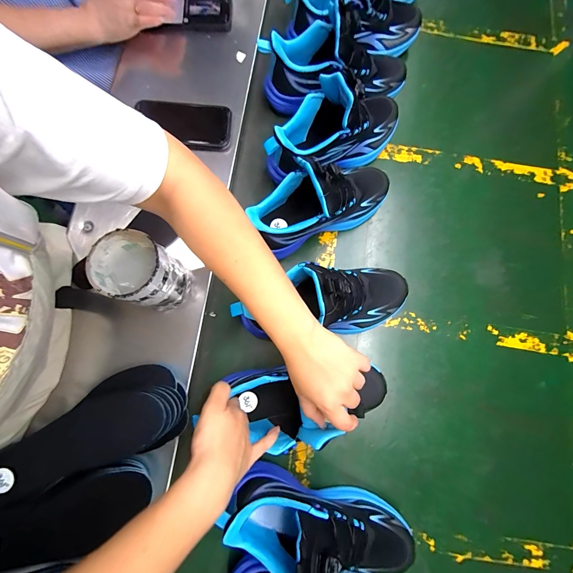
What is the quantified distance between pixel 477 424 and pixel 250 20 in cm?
90.6

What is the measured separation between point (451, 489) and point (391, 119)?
0.58m

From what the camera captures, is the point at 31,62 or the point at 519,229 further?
the point at 519,229

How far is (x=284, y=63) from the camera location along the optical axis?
457mm

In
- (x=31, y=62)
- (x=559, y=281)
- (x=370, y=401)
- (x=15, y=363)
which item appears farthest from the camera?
(x=559, y=281)

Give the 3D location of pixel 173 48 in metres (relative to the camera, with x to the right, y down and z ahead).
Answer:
(-0.212, -0.448, 0.563)

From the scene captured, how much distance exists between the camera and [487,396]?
0.46m

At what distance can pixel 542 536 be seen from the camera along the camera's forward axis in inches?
16.72

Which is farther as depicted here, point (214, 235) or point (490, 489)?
point (490, 489)

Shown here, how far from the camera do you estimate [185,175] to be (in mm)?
251

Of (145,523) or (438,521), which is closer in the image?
(145,523)

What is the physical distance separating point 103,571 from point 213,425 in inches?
4.52

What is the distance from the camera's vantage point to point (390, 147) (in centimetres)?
53.5

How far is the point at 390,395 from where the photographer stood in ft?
1.52

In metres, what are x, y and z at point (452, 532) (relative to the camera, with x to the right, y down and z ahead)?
(0.233, 0.343, 0.425)

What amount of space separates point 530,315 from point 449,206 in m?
0.22

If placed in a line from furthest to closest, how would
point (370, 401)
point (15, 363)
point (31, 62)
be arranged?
point (370, 401) > point (15, 363) > point (31, 62)

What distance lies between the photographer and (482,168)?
1.743 feet

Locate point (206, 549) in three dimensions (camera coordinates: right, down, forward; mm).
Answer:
(-123, 406, 477)

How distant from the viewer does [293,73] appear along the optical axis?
466 millimetres

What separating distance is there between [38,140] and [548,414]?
26.20 inches

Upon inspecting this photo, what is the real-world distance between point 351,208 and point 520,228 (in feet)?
1.03

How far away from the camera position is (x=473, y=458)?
0.44 meters
